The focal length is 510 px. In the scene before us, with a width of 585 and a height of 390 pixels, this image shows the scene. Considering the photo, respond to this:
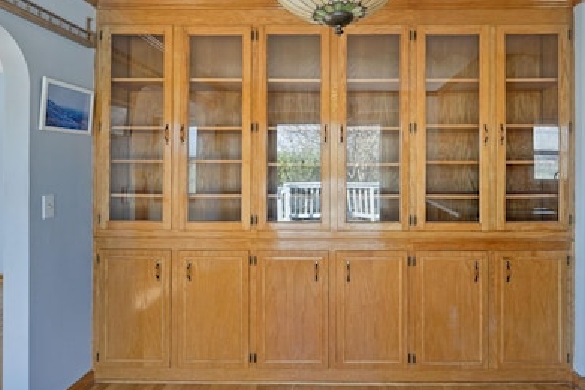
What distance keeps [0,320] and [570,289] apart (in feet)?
15.4

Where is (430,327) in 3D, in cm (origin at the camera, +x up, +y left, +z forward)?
(-84, -88, 320)

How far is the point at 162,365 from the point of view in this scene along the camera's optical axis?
3393mm

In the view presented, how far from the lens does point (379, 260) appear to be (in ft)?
10.6

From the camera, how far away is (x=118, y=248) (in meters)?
3.40

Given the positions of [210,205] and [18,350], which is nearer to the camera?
[18,350]

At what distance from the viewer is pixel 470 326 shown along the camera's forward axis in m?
3.17

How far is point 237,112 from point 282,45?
1.73 ft

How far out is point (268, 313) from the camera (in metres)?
3.30

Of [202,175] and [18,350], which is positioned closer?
[18,350]

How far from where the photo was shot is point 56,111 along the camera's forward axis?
2.94 metres

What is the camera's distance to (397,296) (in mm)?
3210

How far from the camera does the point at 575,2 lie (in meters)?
2.96

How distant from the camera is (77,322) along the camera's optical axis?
10.7 ft

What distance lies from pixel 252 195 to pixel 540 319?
6.56 ft

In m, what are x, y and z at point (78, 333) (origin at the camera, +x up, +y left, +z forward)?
(-0.84, 1.29, 3.28)

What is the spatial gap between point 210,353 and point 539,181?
2.38 meters

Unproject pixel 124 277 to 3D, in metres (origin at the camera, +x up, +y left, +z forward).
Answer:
(-0.52, 1.06, 3.40)

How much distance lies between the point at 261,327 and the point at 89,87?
187 centimetres

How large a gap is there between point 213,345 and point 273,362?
1.30 feet
